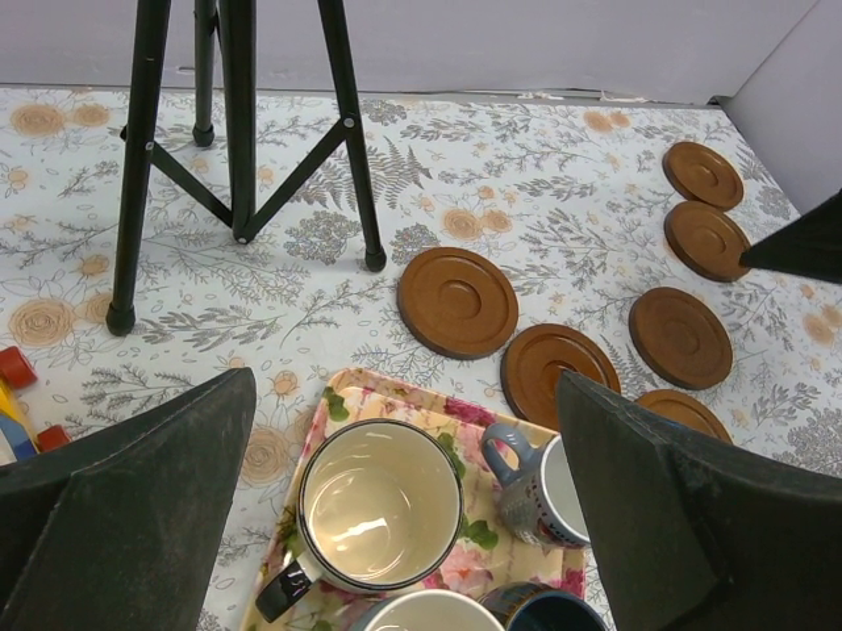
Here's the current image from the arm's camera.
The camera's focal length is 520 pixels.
Counting the grey-blue cup at <540, 506> and the cream cup at <378, 518>, how many lie further right in the image than the cream cup at <378, 518>: none or one?

one

In a horizontally flipped copy of this photo, is the grey-blue cup at <540, 506> to the left or right of the cream cup at <378, 518>?

left

